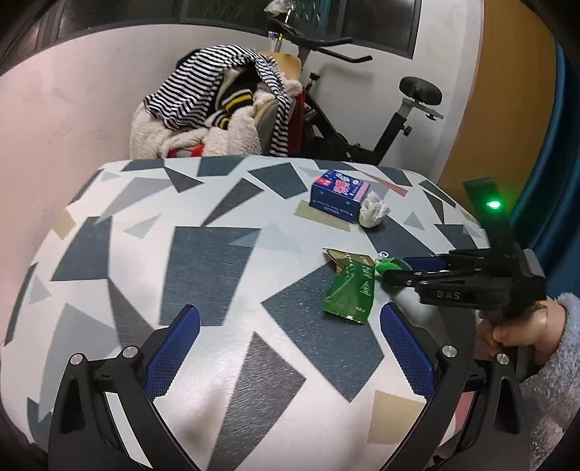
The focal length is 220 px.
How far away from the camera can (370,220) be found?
1.026 ft

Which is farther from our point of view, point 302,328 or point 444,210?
point 444,210

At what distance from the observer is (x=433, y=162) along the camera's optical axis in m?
1.016

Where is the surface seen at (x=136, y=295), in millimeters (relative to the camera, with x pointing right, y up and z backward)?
(-160, -57, -190)

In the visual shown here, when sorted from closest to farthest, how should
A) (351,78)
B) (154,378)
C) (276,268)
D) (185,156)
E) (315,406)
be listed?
1. (154,378)
2. (315,406)
3. (276,268)
4. (185,156)
5. (351,78)

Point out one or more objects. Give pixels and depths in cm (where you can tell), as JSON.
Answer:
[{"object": "exercise bike", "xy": [391, 136], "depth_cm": 86.3}, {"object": "keychain", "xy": [386, 266], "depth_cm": 24.6}, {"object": "blue curtain", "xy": [558, 163]}]

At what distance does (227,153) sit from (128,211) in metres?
0.375

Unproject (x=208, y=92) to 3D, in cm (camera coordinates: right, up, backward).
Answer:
(-27.1, 49.9, -59.5)

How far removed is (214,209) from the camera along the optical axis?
1.040 ft

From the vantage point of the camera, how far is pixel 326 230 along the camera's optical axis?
12.36 inches

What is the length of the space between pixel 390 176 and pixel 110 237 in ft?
2.009

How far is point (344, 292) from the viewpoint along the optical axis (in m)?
0.204

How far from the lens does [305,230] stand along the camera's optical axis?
308 mm

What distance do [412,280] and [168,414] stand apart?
0.252m

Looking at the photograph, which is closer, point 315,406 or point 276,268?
point 315,406

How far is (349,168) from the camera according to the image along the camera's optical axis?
51.6cm

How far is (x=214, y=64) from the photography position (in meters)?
0.556

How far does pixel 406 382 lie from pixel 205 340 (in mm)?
192
